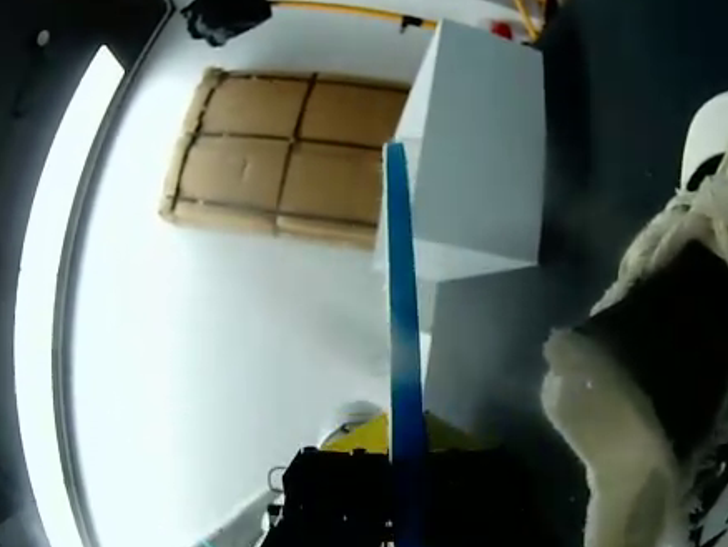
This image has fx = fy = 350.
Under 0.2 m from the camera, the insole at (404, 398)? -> Yes.
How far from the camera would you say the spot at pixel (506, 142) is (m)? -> 0.336 m from the camera.
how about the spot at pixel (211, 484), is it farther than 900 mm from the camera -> Yes.
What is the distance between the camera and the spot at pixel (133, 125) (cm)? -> 159.2 cm.
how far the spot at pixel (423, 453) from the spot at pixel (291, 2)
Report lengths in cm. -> Looks like 159.6 cm.
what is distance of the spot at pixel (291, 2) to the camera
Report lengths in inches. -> 43.9 in.
